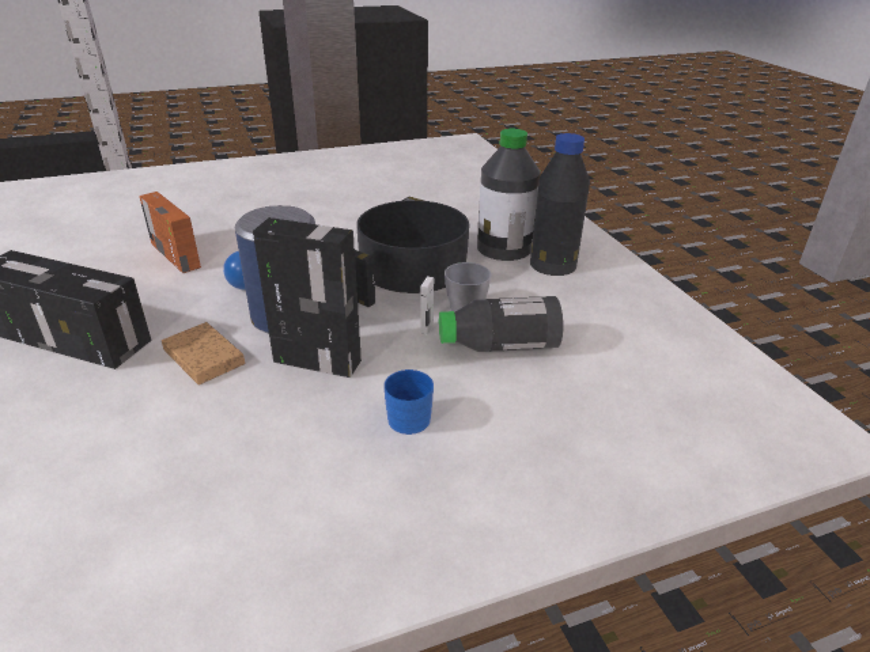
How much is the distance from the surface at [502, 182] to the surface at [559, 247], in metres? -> Around 0.10 meters
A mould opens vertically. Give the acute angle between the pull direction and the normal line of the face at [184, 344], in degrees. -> Around 0°
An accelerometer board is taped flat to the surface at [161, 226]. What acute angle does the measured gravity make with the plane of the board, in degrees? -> Around 0°
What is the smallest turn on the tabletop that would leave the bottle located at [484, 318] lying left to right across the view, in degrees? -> Around 6°
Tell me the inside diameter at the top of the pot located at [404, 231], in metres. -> Around 0.12 meters
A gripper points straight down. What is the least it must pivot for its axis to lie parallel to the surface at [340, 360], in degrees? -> Around 0°
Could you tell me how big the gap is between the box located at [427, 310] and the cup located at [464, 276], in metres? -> Around 0.02 meters
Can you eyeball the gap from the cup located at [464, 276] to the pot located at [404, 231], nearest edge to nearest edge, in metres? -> Around 0.02 meters
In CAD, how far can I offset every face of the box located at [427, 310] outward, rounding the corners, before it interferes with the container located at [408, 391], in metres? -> Around 0.10 meters
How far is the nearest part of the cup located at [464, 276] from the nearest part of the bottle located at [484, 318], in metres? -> Around 0.02 meters
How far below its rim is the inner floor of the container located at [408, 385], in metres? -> Around 0.03 meters
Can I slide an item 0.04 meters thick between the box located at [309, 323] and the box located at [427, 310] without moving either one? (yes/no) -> Yes
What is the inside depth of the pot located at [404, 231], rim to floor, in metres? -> Around 0.05 meters
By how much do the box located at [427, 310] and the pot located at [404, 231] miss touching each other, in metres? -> Around 0.06 meters
